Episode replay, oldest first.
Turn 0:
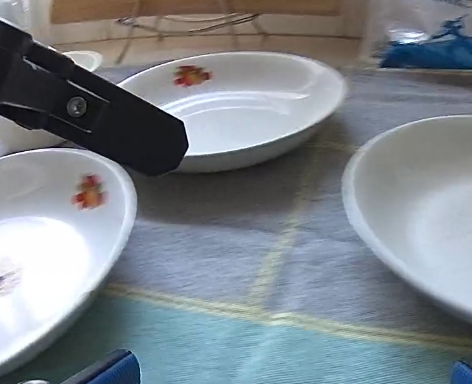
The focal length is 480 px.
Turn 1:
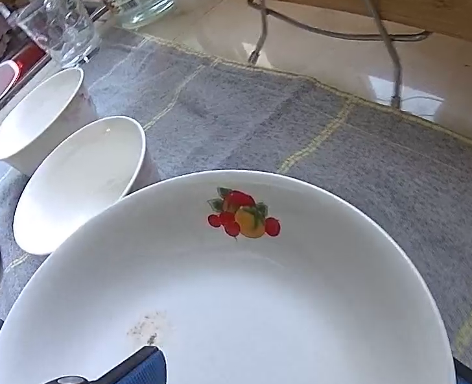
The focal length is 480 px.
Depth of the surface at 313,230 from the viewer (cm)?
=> 15.3 centimetres
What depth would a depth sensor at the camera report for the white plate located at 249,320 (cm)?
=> 16.2 centimetres
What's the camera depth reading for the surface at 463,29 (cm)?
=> 23.7 centimetres
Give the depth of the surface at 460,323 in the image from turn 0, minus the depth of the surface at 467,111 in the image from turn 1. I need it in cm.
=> -8.3 centimetres
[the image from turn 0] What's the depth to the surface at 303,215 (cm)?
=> 27.1 centimetres
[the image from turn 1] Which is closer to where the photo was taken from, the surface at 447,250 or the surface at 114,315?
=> the surface at 114,315
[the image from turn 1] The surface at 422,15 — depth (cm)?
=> 25.4 centimetres
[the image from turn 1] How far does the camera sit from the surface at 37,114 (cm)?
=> 46.0 centimetres
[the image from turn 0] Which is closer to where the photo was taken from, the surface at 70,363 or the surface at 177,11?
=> the surface at 70,363
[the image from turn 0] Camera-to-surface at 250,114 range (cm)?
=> 37.6 centimetres
